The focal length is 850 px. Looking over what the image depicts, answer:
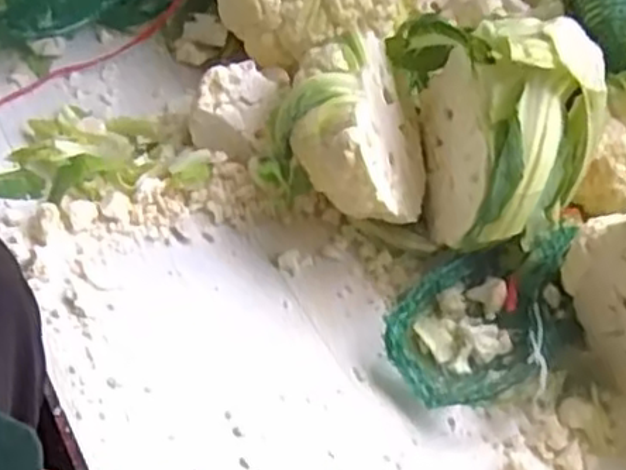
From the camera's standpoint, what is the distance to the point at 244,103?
64.4 cm

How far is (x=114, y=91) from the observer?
2.368 feet

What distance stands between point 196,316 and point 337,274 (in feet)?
0.345

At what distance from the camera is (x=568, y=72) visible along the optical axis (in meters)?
0.536

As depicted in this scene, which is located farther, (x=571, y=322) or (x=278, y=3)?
(x=278, y=3)

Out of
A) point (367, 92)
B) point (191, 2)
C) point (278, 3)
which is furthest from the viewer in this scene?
point (191, 2)

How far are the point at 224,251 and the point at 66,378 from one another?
146mm

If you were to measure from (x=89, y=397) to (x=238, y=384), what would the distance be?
94mm

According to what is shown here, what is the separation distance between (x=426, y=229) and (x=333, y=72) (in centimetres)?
13.7

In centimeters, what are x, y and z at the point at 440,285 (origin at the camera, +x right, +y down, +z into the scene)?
(8.4, 3.3, 56.5)

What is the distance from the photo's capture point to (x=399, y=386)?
556 millimetres

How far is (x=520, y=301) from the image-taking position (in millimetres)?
587

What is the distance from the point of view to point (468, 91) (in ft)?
1.941

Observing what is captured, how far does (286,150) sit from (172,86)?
183mm

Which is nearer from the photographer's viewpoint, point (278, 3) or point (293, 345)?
point (293, 345)

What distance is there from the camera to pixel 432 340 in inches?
22.50

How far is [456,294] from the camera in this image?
1.935 feet

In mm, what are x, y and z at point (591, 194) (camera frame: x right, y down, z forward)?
(198, -29, 612)

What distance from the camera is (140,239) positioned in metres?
0.619

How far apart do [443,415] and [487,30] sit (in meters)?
0.254

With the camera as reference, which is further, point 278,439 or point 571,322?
point 571,322

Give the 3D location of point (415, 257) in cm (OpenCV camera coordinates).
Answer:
(7.4, 1.6, 61.7)

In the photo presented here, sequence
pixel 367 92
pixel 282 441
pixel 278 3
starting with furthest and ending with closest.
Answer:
pixel 278 3 → pixel 367 92 → pixel 282 441
